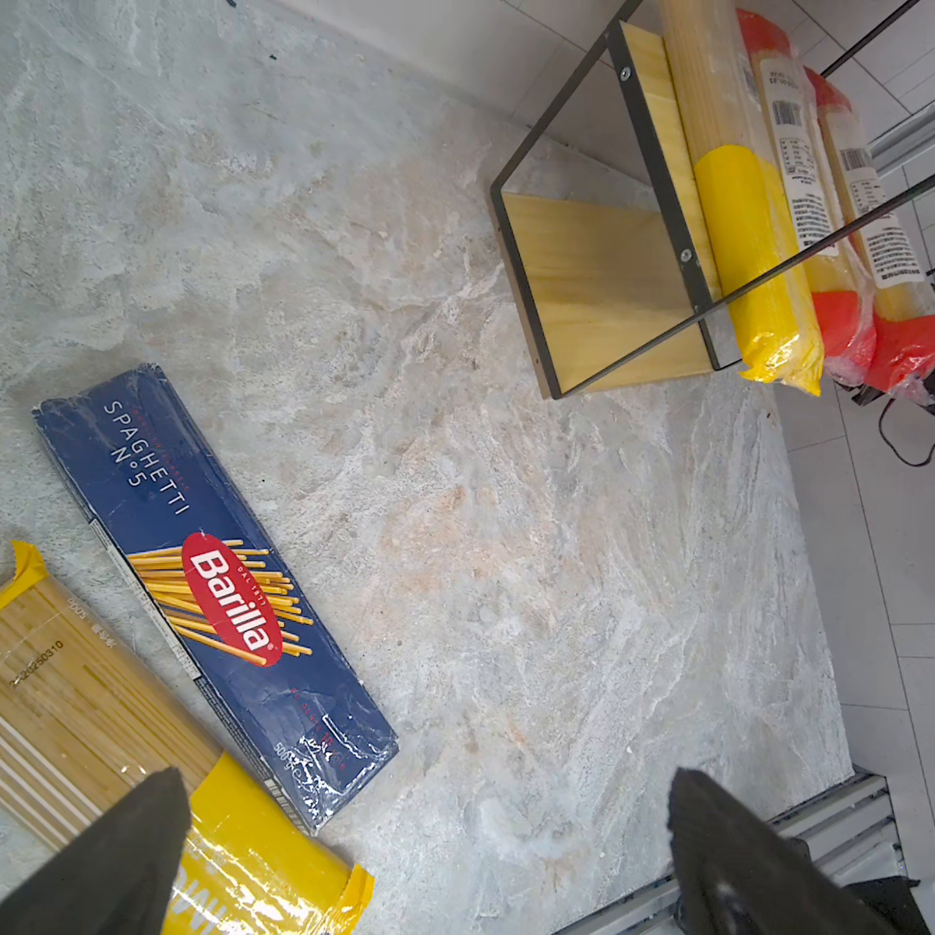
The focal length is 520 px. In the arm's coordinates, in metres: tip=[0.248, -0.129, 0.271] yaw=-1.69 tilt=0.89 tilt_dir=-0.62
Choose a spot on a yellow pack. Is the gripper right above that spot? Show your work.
Yellow pack: pixel (45, 730)
Where the gripper would land: (217, 694)
Error right in the picture ≈ -0.077 m
Error up in the picture ≈ -0.013 m
Picture right, in the arm's axes = (cos(yaw), sin(yaw)) = (cos(-1.69), sin(-1.69)) = (-0.119, -0.993)
Picture up, in the arm's axes = (-sin(yaw), cos(yaw)) = (0.993, -0.119)
Move = error right × picture right + error up × picture up = -0.077 × (-0.119, -0.993) + (-0.013) × (0.993, -0.119) = (-0.004, 0.078) m
New position = tip + move = (0.248, -0.129) + (-0.004, 0.078) = (0.244, -0.051) m
Length of the move = √((-0.004)² + 0.078²) = 0.078 m
Lined up (within 0.02 m)? 0.078 ≥ 0.02, so no
